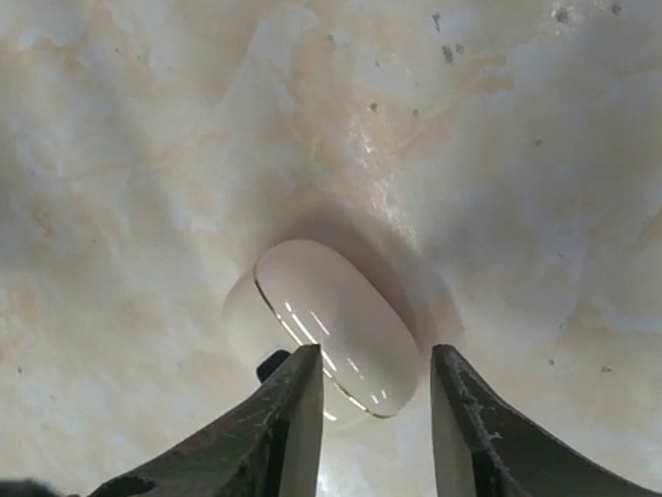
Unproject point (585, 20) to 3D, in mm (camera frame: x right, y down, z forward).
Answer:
(49, -44, 123)

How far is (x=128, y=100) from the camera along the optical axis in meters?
0.193

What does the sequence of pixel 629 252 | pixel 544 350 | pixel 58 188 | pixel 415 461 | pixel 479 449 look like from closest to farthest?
pixel 479 449
pixel 629 252
pixel 544 350
pixel 415 461
pixel 58 188

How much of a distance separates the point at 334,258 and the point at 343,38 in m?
0.055

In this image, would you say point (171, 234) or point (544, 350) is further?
point (171, 234)

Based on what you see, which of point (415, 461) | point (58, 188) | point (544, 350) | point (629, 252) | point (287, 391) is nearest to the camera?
point (287, 391)

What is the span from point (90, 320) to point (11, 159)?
0.061m

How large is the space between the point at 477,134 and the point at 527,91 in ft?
0.048

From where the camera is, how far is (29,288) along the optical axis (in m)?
0.257

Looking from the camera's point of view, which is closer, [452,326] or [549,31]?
[549,31]

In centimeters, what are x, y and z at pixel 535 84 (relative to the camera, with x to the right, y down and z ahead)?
(4.2, -3.4, 13.3)

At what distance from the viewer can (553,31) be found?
127 millimetres

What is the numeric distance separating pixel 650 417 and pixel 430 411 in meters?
0.059

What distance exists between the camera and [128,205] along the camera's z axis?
21.1 cm

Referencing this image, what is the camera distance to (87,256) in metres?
0.231

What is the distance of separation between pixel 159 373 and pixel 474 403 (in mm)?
159

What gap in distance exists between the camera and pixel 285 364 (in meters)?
0.128

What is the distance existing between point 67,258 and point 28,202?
0.023 m

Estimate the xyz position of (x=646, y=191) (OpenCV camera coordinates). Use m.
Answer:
(0.065, -0.012, 0.129)

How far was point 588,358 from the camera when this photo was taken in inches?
5.92

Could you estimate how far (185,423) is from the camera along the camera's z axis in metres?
0.242

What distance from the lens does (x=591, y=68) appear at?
12.6 cm

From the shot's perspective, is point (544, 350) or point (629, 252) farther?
point (544, 350)
